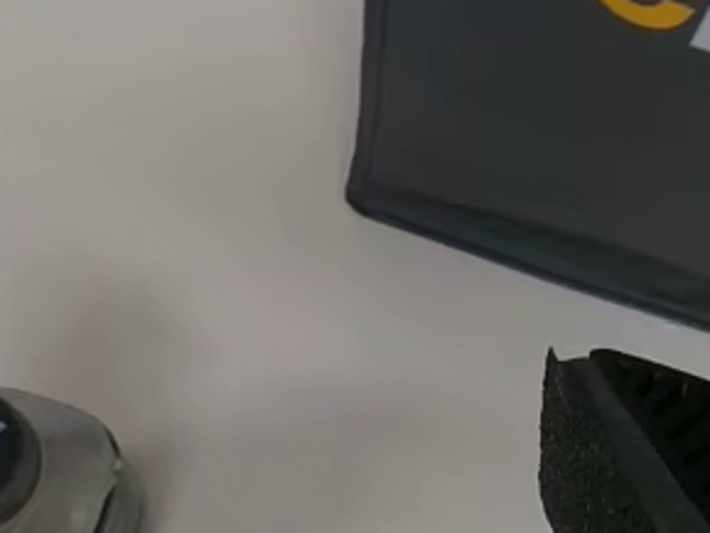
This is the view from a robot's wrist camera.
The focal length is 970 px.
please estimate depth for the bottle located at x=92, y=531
29.8 centimeters
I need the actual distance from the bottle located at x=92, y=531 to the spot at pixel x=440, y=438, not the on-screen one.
18.0 centimeters
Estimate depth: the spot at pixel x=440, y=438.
43.1 centimeters
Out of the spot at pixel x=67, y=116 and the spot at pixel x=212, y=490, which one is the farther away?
the spot at pixel x=67, y=116
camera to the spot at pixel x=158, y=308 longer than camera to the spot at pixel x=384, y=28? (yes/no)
yes
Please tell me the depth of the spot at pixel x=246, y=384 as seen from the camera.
43.8 centimeters
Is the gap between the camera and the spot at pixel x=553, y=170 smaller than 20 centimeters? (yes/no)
no
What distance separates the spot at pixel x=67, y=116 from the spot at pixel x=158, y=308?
12.1 centimeters
